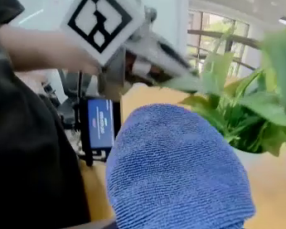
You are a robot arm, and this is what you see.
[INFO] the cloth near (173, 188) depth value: 6.1 cm.
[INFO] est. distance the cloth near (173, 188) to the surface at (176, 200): 0.7 cm.
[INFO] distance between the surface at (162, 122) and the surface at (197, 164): 4.0 cm.
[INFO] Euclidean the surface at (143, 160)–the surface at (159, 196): 2.5 cm.
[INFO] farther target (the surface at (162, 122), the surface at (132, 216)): The surface at (162, 122).
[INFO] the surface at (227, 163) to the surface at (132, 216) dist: 7.0 cm.
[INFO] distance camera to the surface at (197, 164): 6.8 cm.
